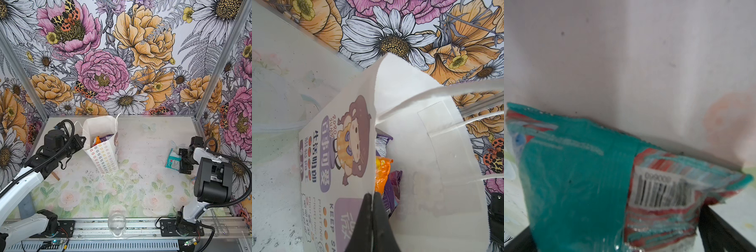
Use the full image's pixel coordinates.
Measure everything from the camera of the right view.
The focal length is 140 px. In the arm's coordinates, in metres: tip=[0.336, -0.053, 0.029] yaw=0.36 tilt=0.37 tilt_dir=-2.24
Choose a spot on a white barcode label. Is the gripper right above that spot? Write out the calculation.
White barcode label: pixel (663, 191)
Where the gripper would land: (634, 190)
Offset right in the picture: about 0.019 m
Offset up in the picture: about 0.036 m
Picture right, in the arm's axes = (cos(yaw), sin(yaw)) = (cos(0.36), sin(0.36)) = (0.936, 0.352)
Picture up, in the arm's axes = (-sin(yaw), cos(yaw)) = (-0.352, 0.936)
Move = offset right * picture right + offset up * picture up = 0.019 * (0.936, 0.352) + 0.036 * (-0.352, 0.936) = (0.005, 0.040) m
New position = tip + move = (0.336, -0.053) + (0.005, 0.040) = (0.341, -0.013) m
Distance to move = sqrt(0.005^2 + 0.040^2) = 0.040 m
Lined up (within 0.02 m)? 0.040 >= 0.02, so no
